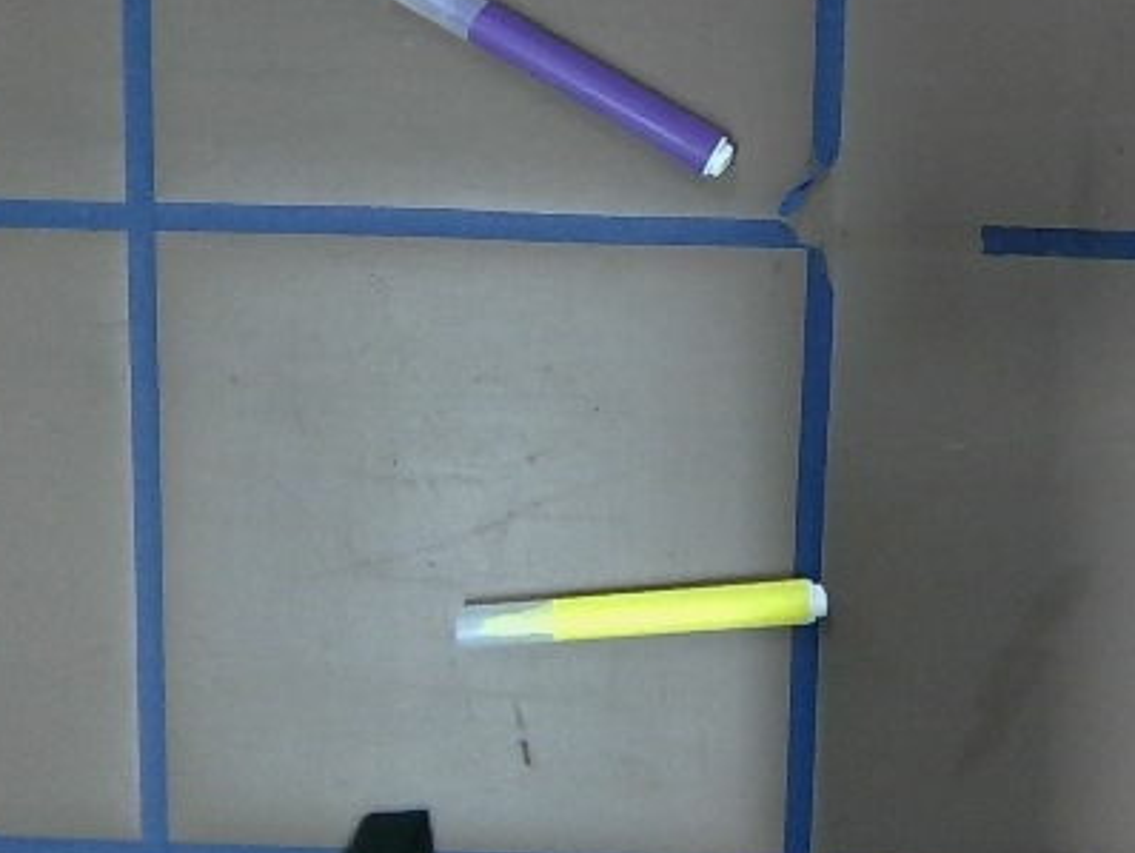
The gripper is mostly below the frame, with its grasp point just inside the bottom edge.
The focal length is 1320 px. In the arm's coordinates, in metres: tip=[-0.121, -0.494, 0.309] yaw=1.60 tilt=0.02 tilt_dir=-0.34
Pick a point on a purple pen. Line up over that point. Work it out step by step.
Purple pen: at (554, 67)
Going straight down, the gripper lands at: (784, 399)
Gap right in the picture ~ -0.079 m
Gap up in the picture ~ 0.116 m
Picture right, in the arm's axes = (cos(yaw), sin(yaw)) = (cos(1.60), sin(1.60)) = (-0.029, 1.000)
Picture up, in the arm's axes = (-sin(yaw), cos(yaw)) = (-1.000, -0.029)
Move = gap right * picture right + gap up * picture up = -0.079 * (-0.029, 1.000) + 0.116 * (-1.000, -0.029) = (-0.114, -0.082) m
New position = tip + move = (-0.121, -0.494) + (-0.114, -0.082) = (-0.235, -0.576) m
Distance to move = sqrt((-0.114)**2 + (-0.082)**2) = 0.140 m
Lined up already (within 0.02 m)? 0.140 >= 0.02, so no
